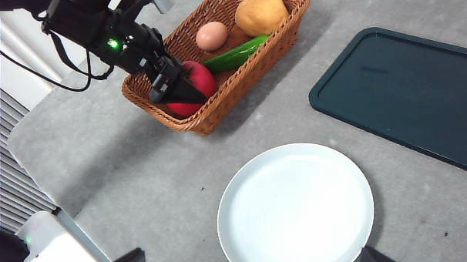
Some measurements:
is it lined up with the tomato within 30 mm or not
no
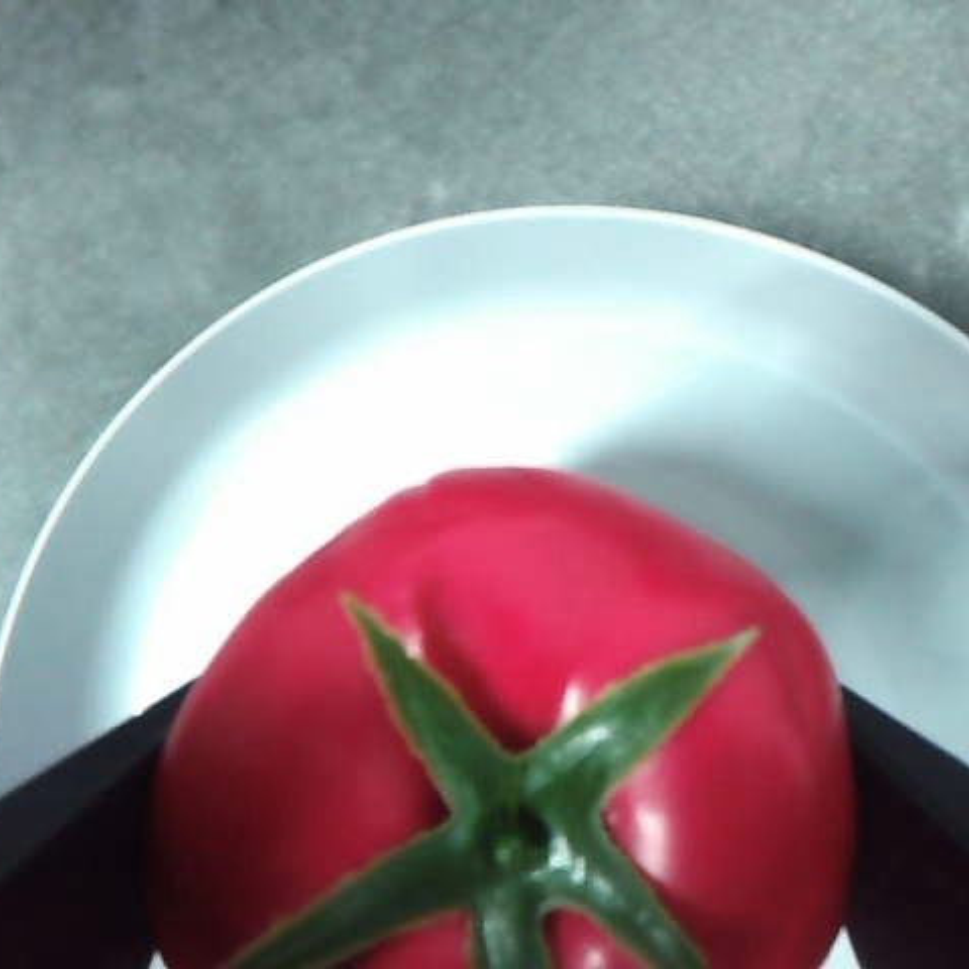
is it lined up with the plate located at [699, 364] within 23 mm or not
no
